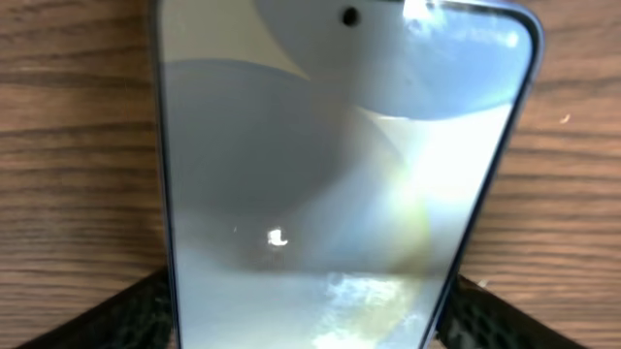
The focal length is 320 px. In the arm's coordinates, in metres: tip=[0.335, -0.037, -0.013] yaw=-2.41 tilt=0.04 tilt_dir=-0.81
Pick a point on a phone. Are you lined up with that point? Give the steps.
Phone: pixel (342, 102)
Going straight down, the gripper lands at: (308, 286)
Offset right in the image ~ 0.007 m
Offset up in the image ~ 0.057 m
Image right, in the arm's axes = (cos(yaw), sin(yaw)) = (cos(-2.41), sin(-2.41)) = (-0.744, -0.668)
Image up, in the arm's axes = (-sin(yaw), cos(yaw)) = (0.668, -0.744)
Move = offset right * image right + offset up * image up = 0.007 * (-0.744, -0.668) + 0.057 * (0.668, -0.744) = (0.033, -0.047) m
Target = tip + move = (0.335, -0.037) + (0.033, -0.047) = (0.368, -0.084) m
Distance to move = sqrt(0.033**2 + (-0.047)**2) = 0.057 m
Lined up (within 0.02 m)? 0.057 >= 0.02, so no
